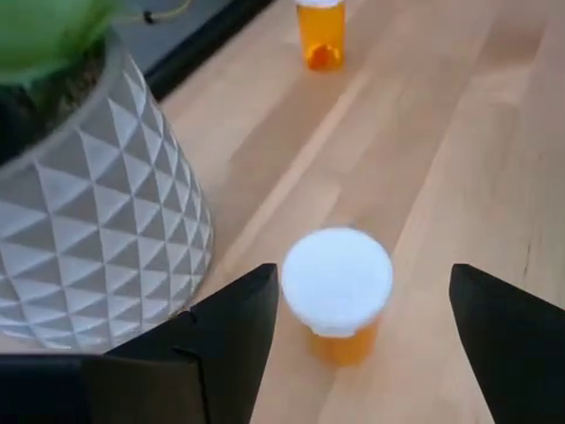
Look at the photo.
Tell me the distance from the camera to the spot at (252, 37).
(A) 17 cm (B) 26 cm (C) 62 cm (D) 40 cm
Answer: (D)
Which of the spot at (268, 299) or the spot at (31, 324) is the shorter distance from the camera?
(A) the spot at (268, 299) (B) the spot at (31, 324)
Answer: (A)
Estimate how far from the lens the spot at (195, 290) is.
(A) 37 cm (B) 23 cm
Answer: (B)
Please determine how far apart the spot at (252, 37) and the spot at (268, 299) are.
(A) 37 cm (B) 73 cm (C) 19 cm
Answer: (A)
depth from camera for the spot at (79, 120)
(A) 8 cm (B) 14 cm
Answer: (B)
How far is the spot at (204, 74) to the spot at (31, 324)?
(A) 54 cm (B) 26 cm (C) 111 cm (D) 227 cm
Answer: (B)
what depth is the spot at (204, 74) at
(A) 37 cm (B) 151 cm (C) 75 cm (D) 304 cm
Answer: (A)
